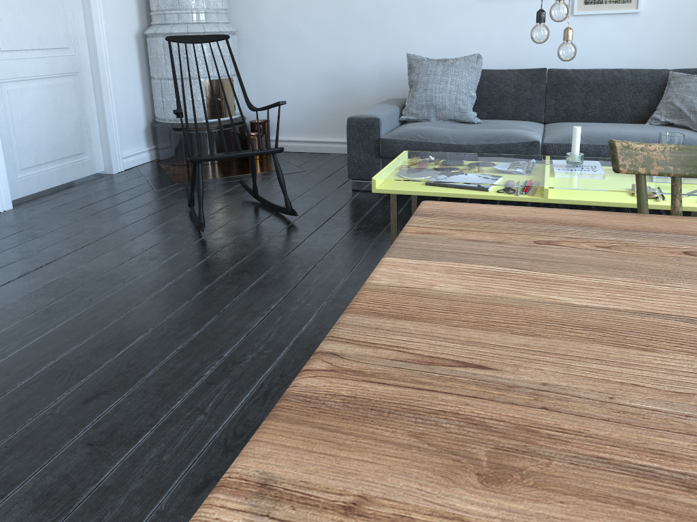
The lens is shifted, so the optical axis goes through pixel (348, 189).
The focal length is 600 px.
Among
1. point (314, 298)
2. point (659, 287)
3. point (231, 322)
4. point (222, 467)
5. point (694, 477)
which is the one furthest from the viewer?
point (314, 298)

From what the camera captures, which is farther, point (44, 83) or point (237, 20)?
point (237, 20)

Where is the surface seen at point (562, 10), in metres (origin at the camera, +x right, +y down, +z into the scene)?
(0.83, -0.69, 2.32)

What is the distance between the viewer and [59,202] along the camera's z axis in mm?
3785

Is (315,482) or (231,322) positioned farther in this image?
(231,322)

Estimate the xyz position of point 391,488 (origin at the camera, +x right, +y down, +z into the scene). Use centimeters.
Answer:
(3, 20, 39)

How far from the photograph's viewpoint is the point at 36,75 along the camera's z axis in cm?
390

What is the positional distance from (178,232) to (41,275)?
0.71 meters

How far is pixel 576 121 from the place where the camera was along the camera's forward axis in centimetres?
401

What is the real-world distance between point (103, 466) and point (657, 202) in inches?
78.9

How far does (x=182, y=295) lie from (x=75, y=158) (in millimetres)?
2374

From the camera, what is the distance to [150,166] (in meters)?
4.79

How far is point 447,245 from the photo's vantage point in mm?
821

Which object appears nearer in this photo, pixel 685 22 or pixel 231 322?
pixel 231 322

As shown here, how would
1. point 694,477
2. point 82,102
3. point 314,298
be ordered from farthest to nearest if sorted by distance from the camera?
point 82,102 → point 314,298 → point 694,477

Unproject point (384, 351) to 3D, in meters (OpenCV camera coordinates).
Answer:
(0.03, 0.15, 0.56)

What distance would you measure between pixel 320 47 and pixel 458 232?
4.23 meters

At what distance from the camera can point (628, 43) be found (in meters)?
4.18

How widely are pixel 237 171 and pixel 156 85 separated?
1.00m

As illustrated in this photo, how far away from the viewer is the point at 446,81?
3991 millimetres

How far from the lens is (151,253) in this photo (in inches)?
113

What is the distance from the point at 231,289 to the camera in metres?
2.43

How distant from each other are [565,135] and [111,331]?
2613 mm
